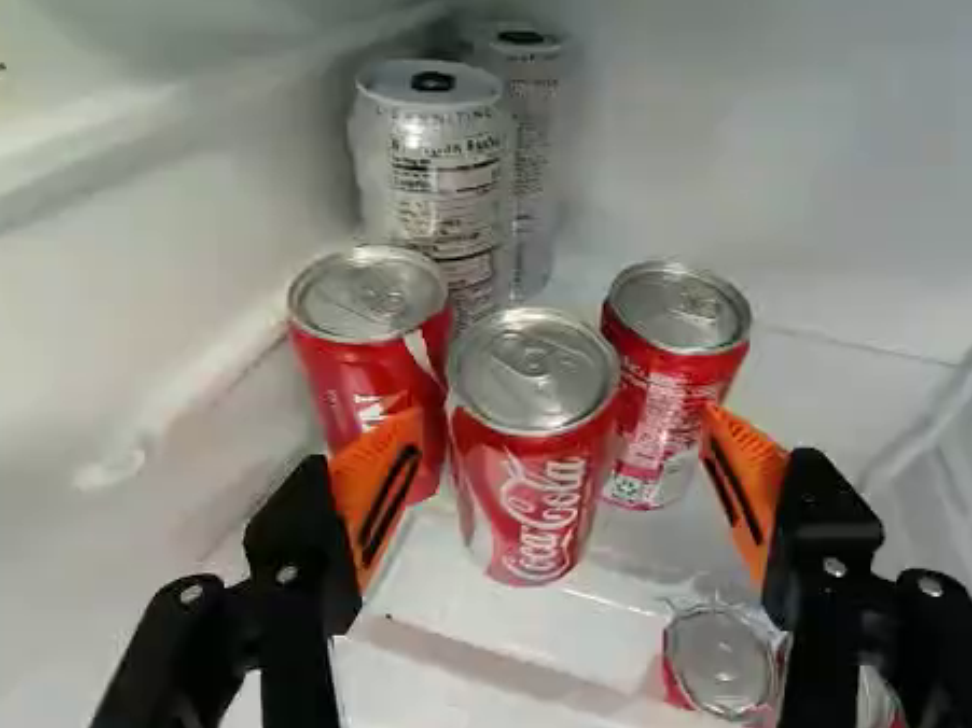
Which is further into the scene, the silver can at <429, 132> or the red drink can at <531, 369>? The silver can is farther.
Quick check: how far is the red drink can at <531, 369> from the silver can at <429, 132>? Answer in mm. roughly 100 millimetres
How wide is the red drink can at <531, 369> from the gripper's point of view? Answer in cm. About 5 centimetres across.
